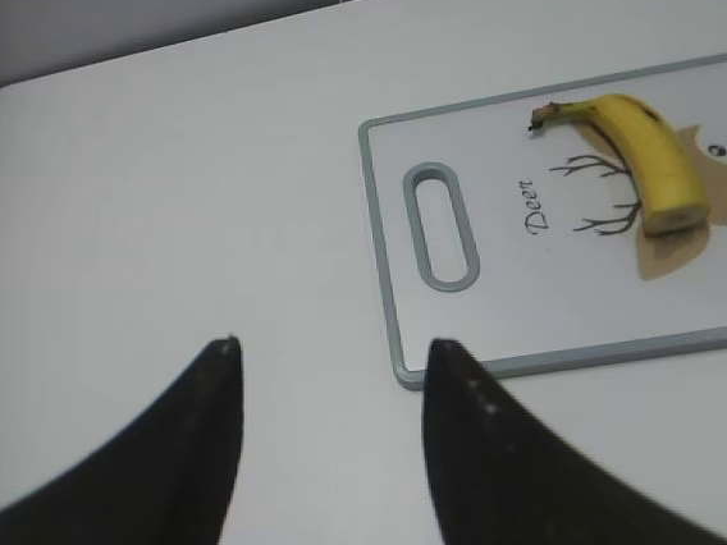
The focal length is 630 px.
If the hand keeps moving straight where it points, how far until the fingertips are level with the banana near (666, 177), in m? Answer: Approximately 0.275 m.
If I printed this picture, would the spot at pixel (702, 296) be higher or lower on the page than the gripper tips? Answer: The spot at pixel (702, 296) is higher in the picture.
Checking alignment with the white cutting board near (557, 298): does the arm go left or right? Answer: Should be right.
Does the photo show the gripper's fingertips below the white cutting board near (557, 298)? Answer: Yes.
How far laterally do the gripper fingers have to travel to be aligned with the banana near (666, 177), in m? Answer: Around 0.209 m right.
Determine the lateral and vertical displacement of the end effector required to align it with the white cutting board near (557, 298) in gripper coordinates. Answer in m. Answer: Shift 0.144 m right and 0.112 m down.
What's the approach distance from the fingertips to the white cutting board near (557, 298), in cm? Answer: About 25.2 cm along the axis.
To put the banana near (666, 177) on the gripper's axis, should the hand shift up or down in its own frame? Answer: Move down.
